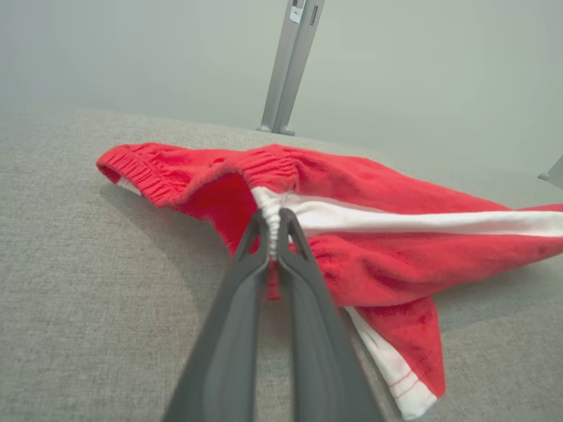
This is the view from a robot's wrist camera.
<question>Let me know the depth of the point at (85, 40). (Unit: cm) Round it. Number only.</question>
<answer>49</answer>
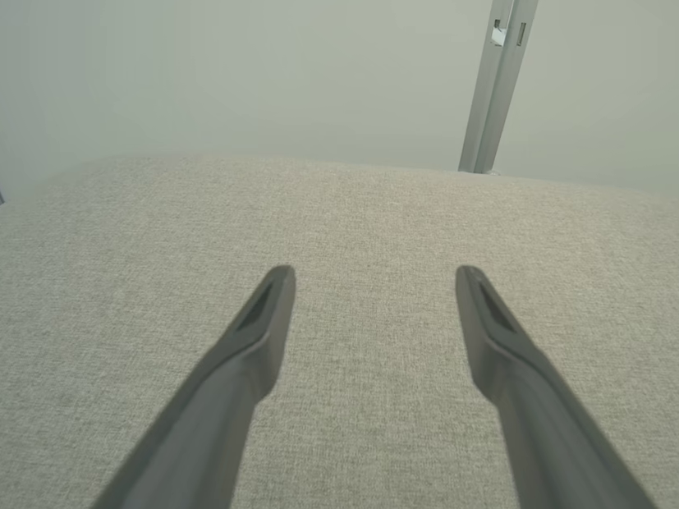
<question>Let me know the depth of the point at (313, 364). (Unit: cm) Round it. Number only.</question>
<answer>22</answer>
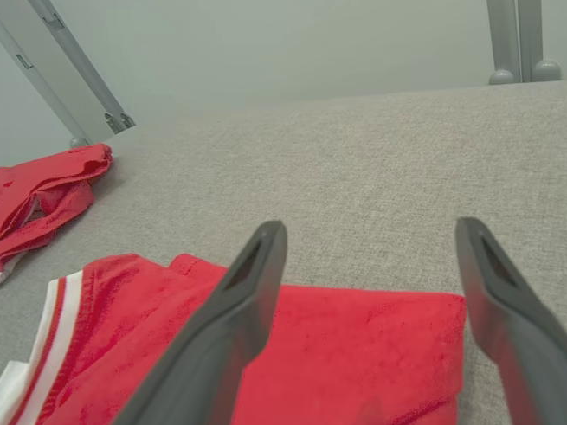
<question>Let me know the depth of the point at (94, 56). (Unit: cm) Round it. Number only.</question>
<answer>113</answer>
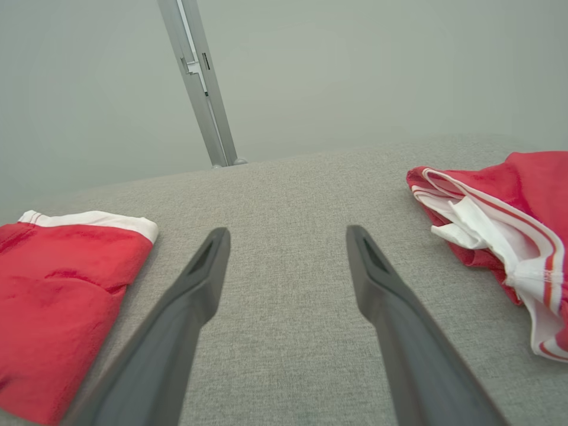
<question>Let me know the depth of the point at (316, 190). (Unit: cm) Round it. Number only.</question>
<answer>34</answer>
